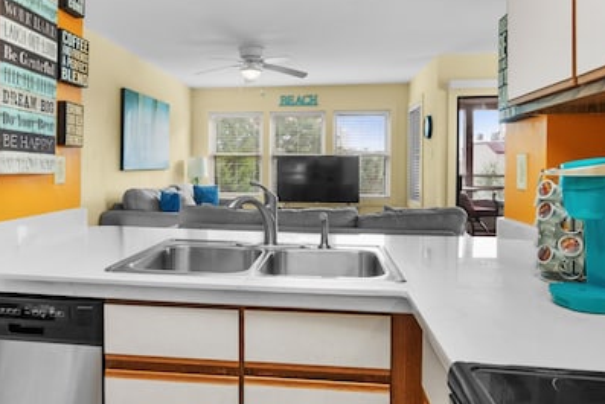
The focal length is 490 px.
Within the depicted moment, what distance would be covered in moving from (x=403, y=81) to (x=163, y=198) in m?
4.16

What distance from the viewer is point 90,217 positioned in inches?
186

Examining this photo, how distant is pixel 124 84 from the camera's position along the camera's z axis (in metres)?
5.30

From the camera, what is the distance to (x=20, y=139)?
5.62ft

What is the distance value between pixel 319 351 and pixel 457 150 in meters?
5.19

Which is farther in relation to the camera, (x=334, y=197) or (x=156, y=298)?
(x=334, y=197)

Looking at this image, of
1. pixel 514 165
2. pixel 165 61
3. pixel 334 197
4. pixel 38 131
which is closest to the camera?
pixel 38 131

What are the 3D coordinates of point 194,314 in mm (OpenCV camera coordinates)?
(-311, 318, 1382)

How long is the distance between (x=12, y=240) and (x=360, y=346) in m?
1.32

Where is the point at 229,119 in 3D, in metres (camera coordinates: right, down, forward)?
(-1.22, -1.36, 7.85)

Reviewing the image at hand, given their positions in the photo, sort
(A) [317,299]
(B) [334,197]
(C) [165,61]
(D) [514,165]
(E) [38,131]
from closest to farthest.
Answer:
1. (A) [317,299]
2. (E) [38,131]
3. (D) [514,165]
4. (C) [165,61]
5. (B) [334,197]

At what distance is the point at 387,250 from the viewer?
1.90 meters

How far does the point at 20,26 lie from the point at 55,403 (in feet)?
4.29

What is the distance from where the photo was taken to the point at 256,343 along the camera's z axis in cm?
137

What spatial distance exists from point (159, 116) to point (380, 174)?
11.6 ft

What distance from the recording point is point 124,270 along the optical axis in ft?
4.81

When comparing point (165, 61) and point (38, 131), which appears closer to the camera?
point (38, 131)

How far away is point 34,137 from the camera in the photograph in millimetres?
1796

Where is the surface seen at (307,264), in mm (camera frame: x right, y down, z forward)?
(11, 237, 1903)

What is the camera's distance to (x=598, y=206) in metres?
1.20

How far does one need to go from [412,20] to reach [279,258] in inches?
128

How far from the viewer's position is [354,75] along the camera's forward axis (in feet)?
22.4

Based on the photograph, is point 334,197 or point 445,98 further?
point 334,197
